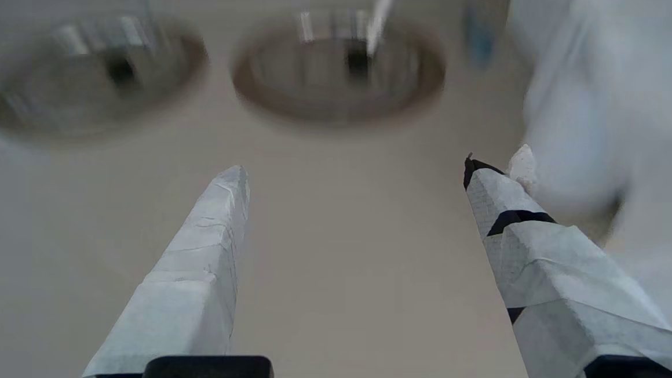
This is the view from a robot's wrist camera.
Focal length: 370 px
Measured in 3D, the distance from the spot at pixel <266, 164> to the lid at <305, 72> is 0.177 meters.
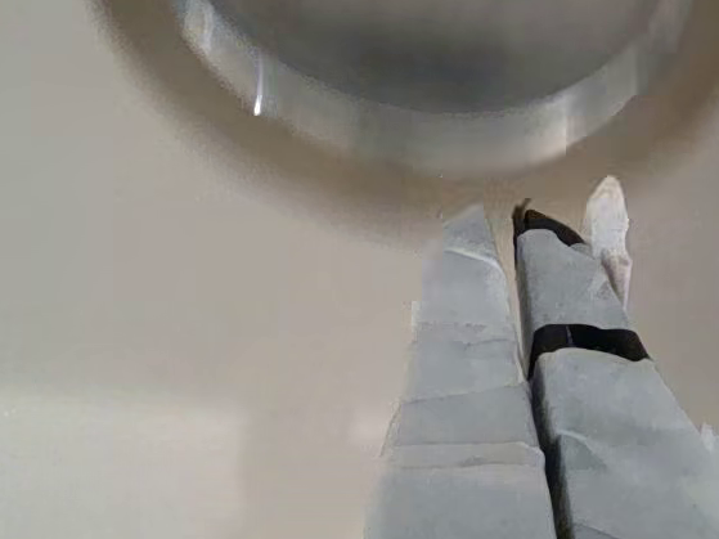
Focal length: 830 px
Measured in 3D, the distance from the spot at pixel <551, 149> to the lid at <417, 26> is 0.080 meters.
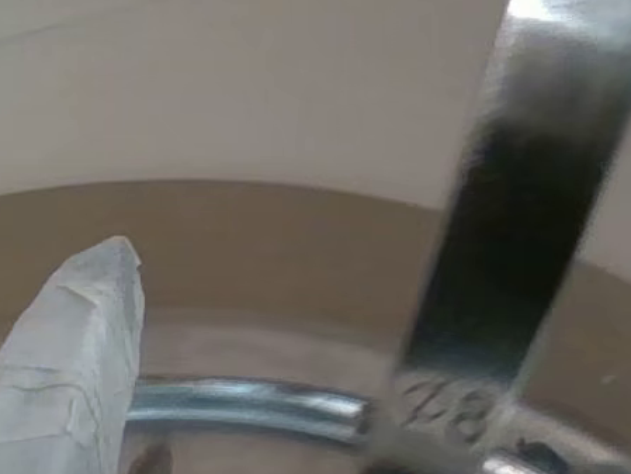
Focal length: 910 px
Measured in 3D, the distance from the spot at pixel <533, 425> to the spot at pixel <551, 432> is 0.003 meters.
